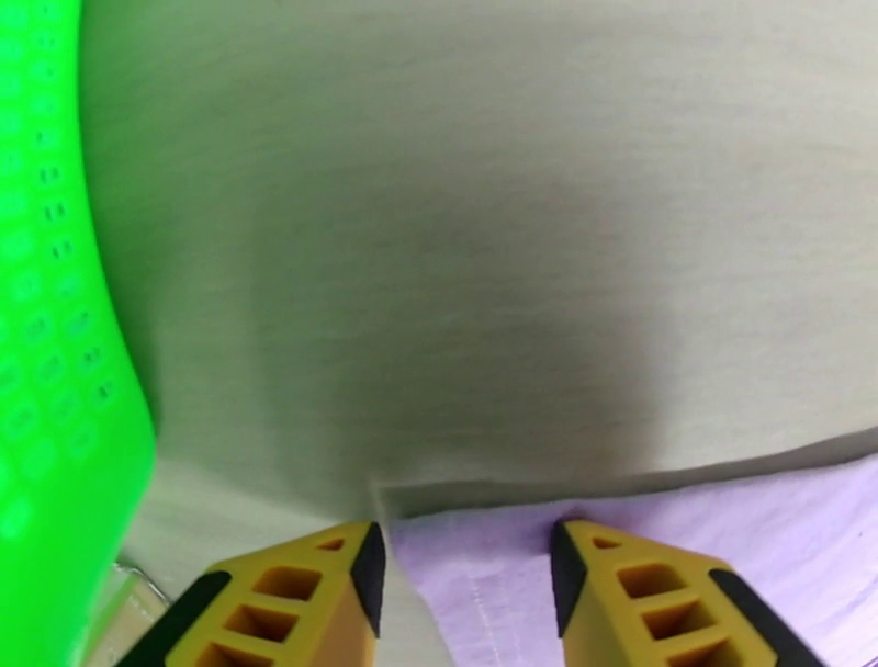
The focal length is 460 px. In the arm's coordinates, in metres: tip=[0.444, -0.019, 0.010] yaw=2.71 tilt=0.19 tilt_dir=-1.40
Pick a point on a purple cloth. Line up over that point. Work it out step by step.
Purple cloth: pixel (797, 531)
Spot straight below the gripper: (464, 549)
Gap right in the picture ~ 0.090 m
Gap up in the picture ~ -0.004 m
Picture right, in the arm's axes = (cos(yaw), sin(yaw)) = (cos(2.71), sin(2.71)) = (-0.908, 0.418)
Picture up, in the arm's axes = (-sin(yaw), cos(yaw)) = (-0.418, -0.908)
Move = gap right * picture right + gap up * picture up = 0.090 * (-0.908, 0.418) + (-0.004) * (-0.418, -0.908) = (-0.080, 0.041) m
Target = tip + move = (0.444, -0.019) + (-0.080, 0.041) = (0.364, 0.022) m
Distance to move = sqrt((-0.080)**2 + 0.041**2) = 0.090 m
Lined up already (within 0.02 m)? 0.090 >= 0.02, so no
